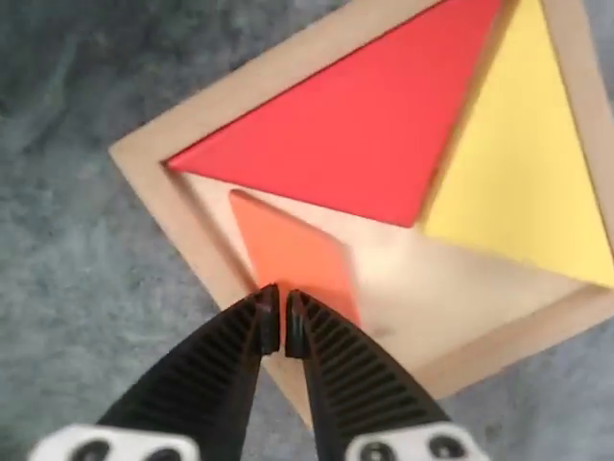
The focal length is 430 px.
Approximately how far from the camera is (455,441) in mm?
74

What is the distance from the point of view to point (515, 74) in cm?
11.5

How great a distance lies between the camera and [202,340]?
0.329ft

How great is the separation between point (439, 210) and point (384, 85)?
0.039 m

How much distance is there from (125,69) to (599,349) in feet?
0.616

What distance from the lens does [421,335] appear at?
15.0 cm

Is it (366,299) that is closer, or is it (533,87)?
(533,87)

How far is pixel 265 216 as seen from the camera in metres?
0.125

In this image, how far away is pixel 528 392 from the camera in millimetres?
167

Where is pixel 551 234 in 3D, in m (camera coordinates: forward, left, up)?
(0.132, -0.075, -0.003)

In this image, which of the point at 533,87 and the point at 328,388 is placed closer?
the point at 328,388

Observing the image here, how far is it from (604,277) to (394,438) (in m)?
0.104

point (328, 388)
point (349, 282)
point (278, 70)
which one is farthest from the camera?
point (349, 282)

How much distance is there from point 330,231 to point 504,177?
5.2 cm

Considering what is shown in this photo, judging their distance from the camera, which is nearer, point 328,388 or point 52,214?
point 328,388

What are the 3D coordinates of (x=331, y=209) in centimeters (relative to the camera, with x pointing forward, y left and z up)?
(12.7, -0.9, 0.5)

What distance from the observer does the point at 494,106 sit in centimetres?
11.7

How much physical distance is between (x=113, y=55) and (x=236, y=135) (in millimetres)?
38

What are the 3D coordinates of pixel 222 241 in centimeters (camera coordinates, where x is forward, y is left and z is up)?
(12.7, 2.3, -0.5)

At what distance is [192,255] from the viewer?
0.410 feet

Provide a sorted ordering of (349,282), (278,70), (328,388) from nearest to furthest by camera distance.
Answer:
1. (328,388)
2. (278,70)
3. (349,282)

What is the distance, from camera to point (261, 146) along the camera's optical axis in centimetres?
11.8

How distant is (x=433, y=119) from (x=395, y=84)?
0.015 metres
